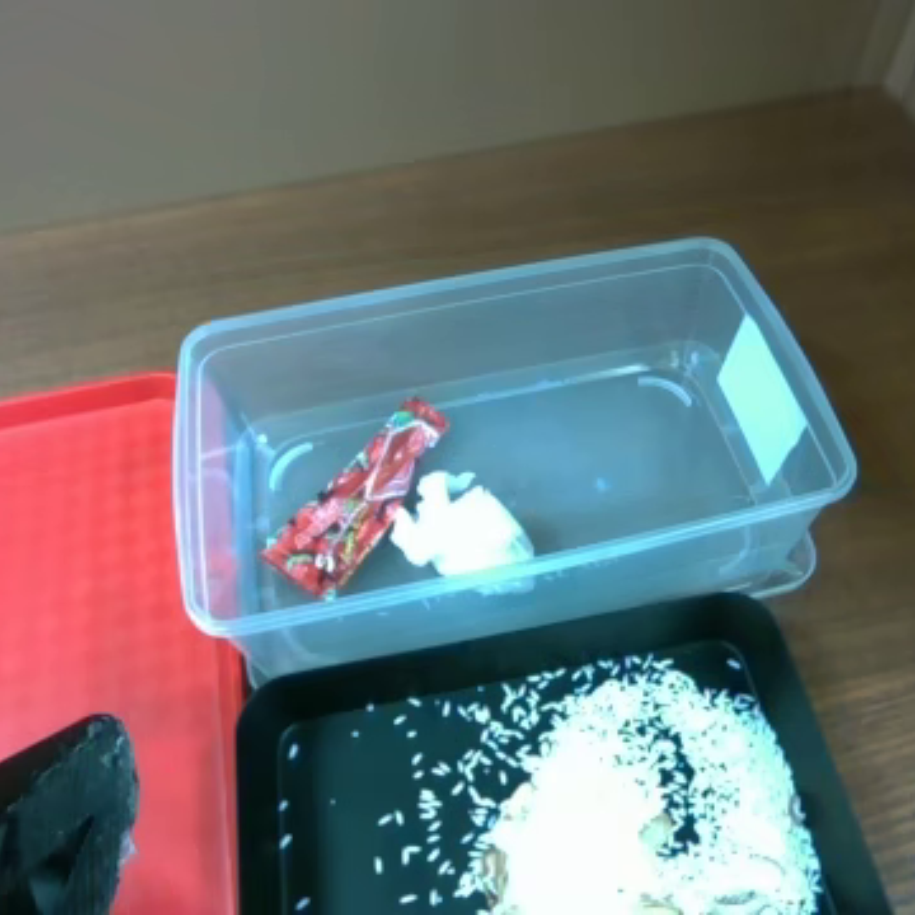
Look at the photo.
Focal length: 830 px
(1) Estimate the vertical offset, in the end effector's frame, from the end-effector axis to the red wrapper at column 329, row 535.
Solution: Down 0.161 metres.
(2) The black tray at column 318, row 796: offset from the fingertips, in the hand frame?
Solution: Left 0.103 metres; down 0.246 metres; forward 0.222 metres.
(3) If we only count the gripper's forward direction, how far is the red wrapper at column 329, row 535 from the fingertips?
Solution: 0.328 metres.
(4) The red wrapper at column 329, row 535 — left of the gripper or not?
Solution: Yep.
